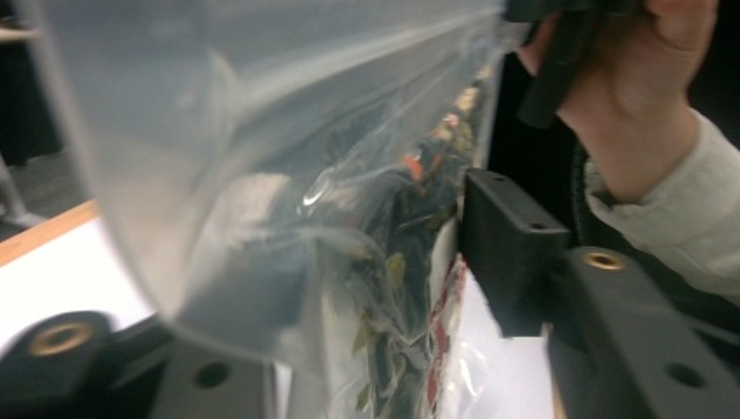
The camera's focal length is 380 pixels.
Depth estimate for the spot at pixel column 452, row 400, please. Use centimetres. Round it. 28 cm
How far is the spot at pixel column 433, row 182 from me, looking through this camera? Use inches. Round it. 4 in
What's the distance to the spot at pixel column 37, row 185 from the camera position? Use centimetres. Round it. 180 cm
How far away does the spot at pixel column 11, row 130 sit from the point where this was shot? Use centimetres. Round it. 185 cm
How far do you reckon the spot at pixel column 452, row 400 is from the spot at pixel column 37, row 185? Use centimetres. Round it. 227 cm
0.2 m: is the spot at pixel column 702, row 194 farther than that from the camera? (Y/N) Y
